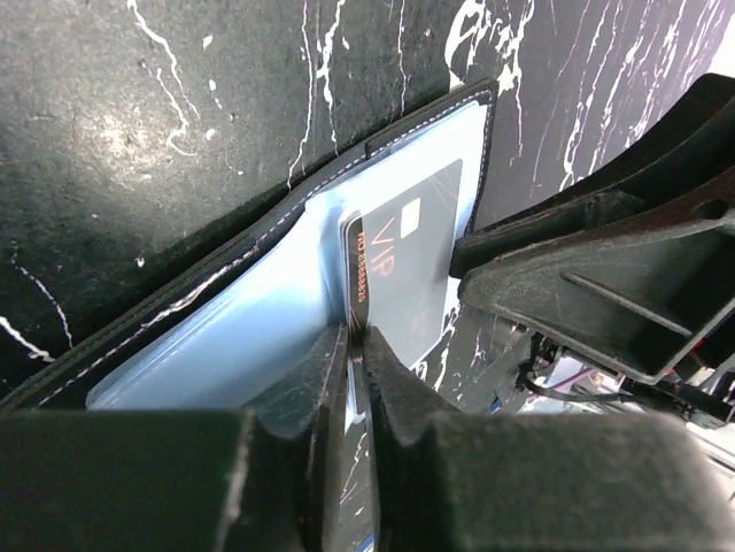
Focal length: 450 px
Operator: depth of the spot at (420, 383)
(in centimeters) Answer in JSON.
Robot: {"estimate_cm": 9.6}
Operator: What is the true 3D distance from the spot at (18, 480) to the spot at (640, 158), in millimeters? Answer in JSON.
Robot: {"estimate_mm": 200}
